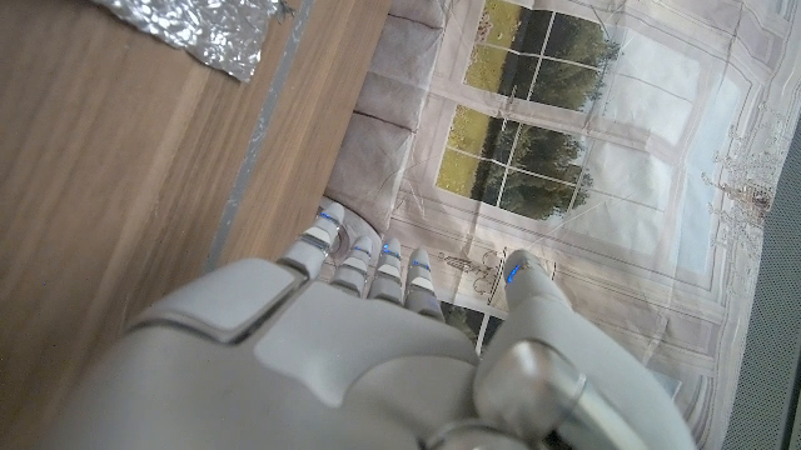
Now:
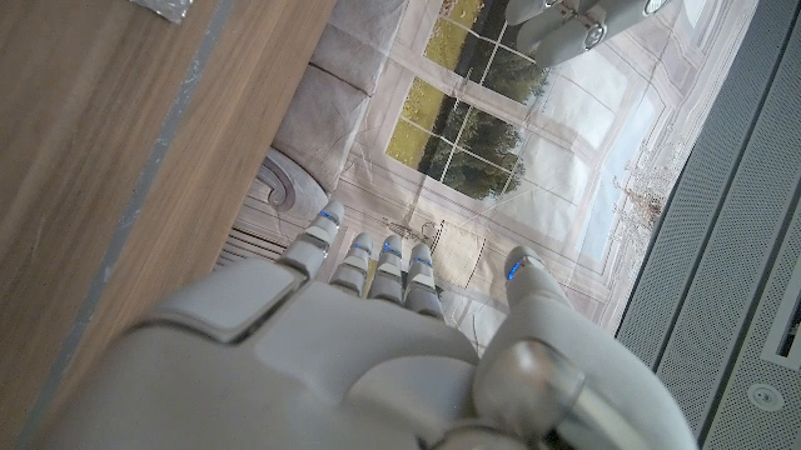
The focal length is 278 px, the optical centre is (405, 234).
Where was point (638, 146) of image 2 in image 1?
[726, 134]
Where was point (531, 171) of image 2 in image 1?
[600, 181]
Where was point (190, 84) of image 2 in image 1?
[257, 142]
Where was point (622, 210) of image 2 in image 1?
[721, 210]
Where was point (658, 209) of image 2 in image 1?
[767, 202]
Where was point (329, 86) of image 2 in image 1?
[374, 130]
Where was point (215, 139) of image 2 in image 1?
[278, 194]
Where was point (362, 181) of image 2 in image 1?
[414, 217]
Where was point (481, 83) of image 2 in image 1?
[528, 98]
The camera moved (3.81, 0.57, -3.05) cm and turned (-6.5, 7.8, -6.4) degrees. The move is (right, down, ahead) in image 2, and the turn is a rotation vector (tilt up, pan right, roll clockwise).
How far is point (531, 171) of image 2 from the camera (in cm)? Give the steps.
Same point in image 1: (600, 181)
Lens distortion: small
With the camera's turn undone = (600, 181) rotated by (6.5, -7.8, 6.4) degrees = (558, 172)
Parallax in x = 558 - 531 = 27 px
Pixels from centre = 558 - 405 = 153 px
Depth = (focal length * move right - pixels from centre * move ahead) / parallax = (278 * 3.81 - 153 * (-3.05)) / 27 = (1059.18 - (-466.65)) / 27 = 1525.83 / 27 = 56.5 cm
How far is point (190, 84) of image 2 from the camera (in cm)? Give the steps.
Same point in image 1: (257, 142)
Lens distortion: small, but non-square pixels can throw off triangulation
Estimated depth ≈ 24.2 cm
